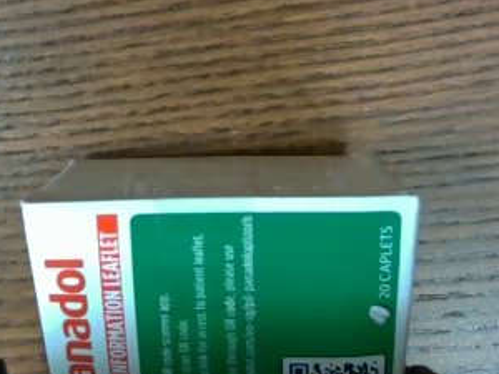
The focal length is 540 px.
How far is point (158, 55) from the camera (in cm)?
8.9
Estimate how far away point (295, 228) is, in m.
0.07
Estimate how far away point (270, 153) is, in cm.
9.3
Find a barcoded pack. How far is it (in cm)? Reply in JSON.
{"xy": [222, 265], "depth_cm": 6.9}
